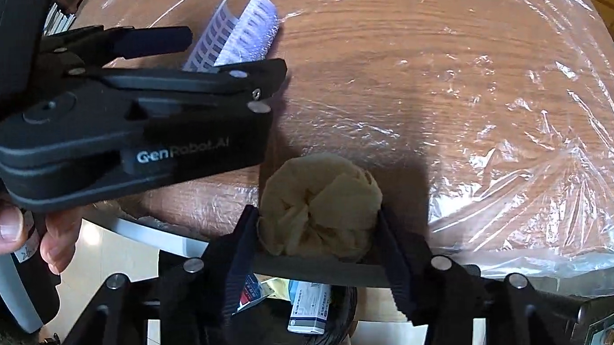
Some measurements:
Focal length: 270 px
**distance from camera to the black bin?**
The black bin sits 30.2 centimetres from the camera.

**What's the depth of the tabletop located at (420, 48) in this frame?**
The tabletop sits 15.1 centimetres from the camera.

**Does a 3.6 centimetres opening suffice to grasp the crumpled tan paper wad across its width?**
no

